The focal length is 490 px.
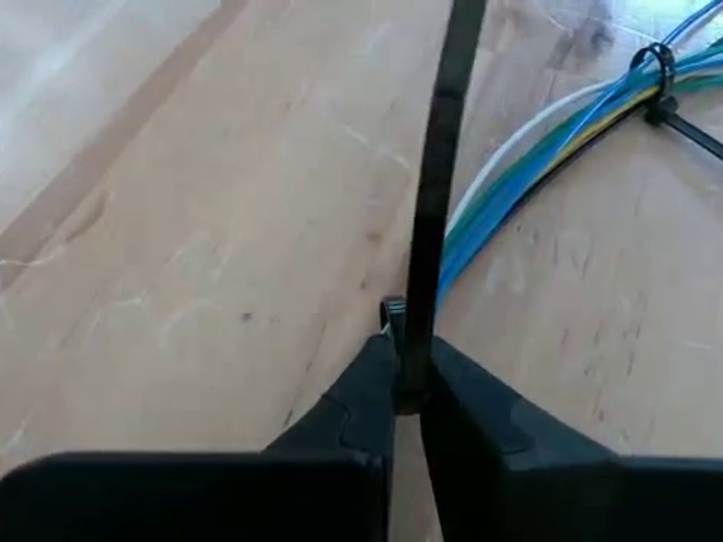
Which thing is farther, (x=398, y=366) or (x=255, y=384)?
(x=255, y=384)

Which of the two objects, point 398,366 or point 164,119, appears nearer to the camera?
point 398,366

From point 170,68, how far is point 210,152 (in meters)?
0.043

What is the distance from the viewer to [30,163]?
0.154m

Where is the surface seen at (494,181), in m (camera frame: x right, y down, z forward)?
(0.040, -0.027, 0.149)

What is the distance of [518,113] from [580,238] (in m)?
0.049

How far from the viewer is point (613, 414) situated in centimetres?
12.0

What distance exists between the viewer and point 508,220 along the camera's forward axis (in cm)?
14.5

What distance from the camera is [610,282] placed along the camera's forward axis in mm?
136

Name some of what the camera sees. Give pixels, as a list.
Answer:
- black zip tie (652,83)
- thin black strip (440,166)

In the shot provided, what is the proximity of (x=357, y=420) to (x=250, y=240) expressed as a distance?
0.285ft

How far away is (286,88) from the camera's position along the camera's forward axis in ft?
0.554

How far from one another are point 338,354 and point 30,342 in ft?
0.272

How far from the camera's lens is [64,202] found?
14.7 cm

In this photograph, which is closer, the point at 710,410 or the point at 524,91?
the point at 710,410

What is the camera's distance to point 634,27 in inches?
7.10

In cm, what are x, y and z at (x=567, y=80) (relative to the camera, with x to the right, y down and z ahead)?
(7.0, -6.5, 16.9)

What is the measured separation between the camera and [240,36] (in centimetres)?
18.0
